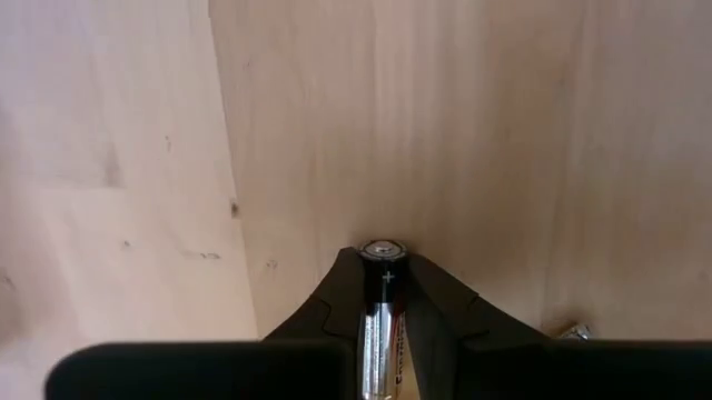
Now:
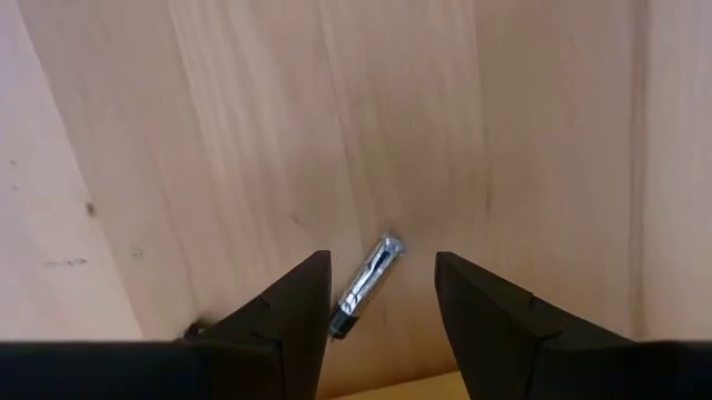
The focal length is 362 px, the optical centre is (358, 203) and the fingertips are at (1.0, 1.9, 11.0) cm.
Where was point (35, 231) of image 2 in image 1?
[172, 215]
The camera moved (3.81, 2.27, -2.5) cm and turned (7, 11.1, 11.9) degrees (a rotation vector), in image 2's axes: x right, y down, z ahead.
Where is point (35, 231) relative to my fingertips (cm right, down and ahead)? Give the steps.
Match in image 1: (172, 215)
Lens distortion: small
Without the rotation = (172, 215) rotated by (-7, -11.1, -11.9) degrees = (80, 316)
Disparity in y = 316 - 231 = 85 px
Pixels from centre = 316 - 203 = 113 px
Depth = (focal length * move down - pixels from centre * move ahead) / disparity = (362 * 2.27 - 113 * (-2.5)) / 85 = (821.74 - (-282.5)) / 85 = 1104.24 / 85 = 13.0 cm
Right of the camera ~ -11.8 cm
Down from the camera ~ 1.0 cm
Offset = (right, down, depth) - fingertips = (-11.8, 1.0, 13.0) - (1.0, 1.9, 11.0) = (-12.8, -0.9, 2.0) cm
Between the fingers? no
